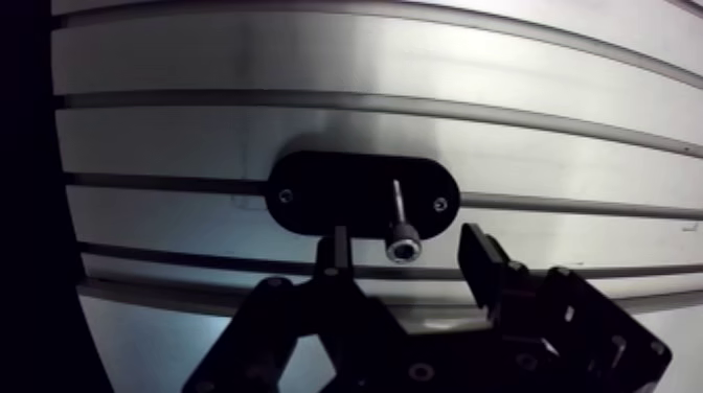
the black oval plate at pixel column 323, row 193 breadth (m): 0.043
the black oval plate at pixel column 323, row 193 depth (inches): 8.1
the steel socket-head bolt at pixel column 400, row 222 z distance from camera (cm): 18.2
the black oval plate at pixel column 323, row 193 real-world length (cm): 10.4
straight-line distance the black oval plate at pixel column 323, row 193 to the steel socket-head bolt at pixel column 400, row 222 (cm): 4.5
